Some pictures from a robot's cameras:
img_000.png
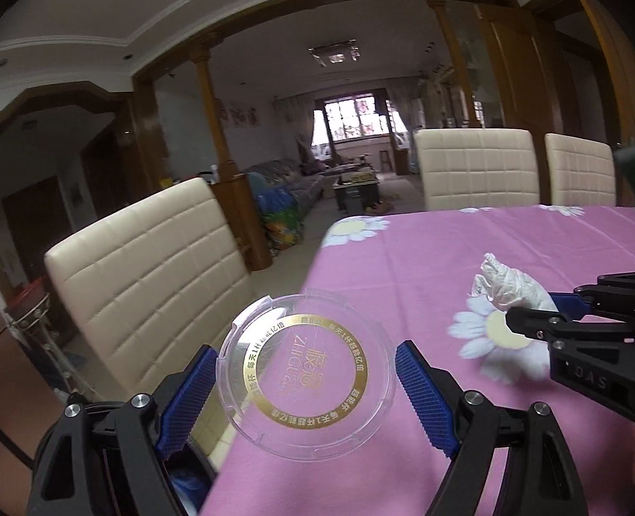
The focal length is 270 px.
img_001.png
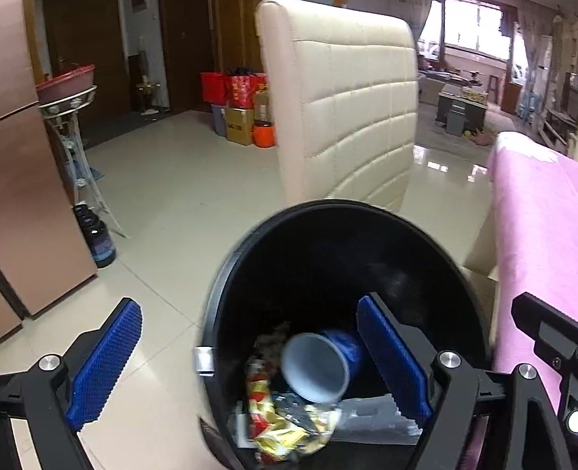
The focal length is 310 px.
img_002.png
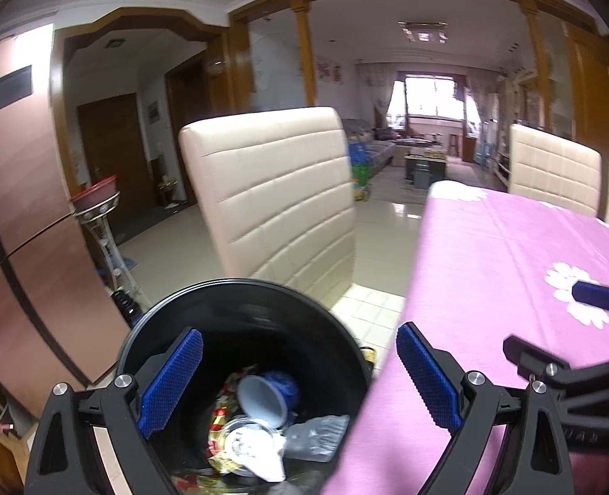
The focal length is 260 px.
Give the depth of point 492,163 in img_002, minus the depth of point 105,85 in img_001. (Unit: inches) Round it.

28

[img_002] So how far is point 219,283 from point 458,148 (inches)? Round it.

233

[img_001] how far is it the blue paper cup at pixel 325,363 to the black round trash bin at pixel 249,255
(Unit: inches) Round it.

8

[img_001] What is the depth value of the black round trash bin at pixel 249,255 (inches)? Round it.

7

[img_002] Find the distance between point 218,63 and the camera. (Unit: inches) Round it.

79

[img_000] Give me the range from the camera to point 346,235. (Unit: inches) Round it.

22

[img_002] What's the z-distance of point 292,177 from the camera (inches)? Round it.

18

